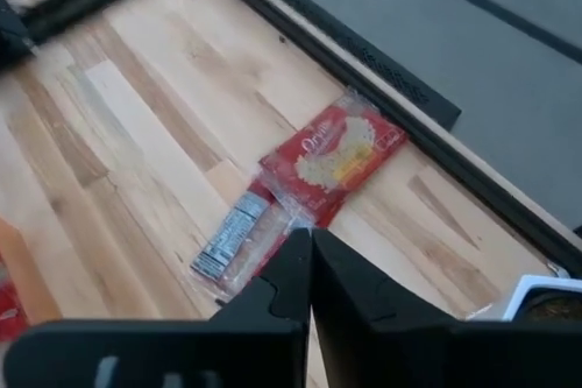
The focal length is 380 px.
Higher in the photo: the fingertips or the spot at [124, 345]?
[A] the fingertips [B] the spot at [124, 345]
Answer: [A] the fingertips
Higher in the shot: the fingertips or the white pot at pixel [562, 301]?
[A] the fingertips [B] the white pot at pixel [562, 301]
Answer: [A] the fingertips
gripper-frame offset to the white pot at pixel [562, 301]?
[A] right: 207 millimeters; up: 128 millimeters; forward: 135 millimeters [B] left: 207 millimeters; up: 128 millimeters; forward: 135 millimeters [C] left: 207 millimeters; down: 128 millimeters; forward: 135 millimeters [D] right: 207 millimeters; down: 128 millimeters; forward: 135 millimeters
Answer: [D] right: 207 millimeters; down: 128 millimeters; forward: 135 millimeters
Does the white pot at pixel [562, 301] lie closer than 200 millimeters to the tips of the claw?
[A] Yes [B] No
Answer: [B] No
